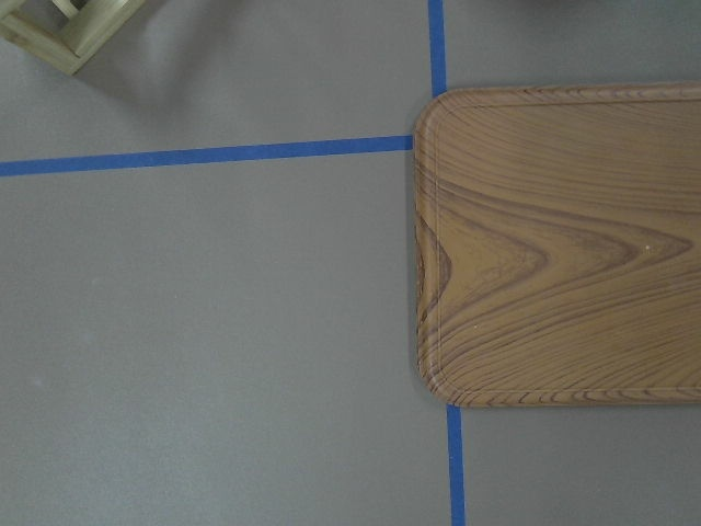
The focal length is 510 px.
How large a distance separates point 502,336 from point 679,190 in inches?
5.94

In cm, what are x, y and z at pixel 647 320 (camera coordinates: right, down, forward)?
(19.9, 3.7, 34.1)

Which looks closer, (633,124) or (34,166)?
(633,124)

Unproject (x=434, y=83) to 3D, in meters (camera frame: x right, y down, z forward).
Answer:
(0.057, -0.125, 0.348)

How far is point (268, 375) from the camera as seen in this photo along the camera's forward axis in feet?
1.200

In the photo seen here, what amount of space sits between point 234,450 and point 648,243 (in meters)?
0.321

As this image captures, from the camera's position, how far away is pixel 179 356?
1.206 feet

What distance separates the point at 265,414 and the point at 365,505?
97 millimetres

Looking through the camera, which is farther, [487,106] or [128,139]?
[128,139]

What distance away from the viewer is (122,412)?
37.1 centimetres

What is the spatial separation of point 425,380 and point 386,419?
4.1cm

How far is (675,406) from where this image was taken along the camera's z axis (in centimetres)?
35.3

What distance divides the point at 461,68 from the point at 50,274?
32.5 centimetres

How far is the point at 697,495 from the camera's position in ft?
1.170

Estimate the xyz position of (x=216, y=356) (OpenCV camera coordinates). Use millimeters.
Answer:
(-97, 65, 367)

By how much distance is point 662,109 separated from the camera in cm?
33.1

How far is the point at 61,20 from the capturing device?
353mm

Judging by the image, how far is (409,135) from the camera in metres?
0.351

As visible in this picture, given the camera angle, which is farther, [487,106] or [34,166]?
[34,166]

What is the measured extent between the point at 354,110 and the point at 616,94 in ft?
0.564

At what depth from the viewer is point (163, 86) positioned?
0.355 m
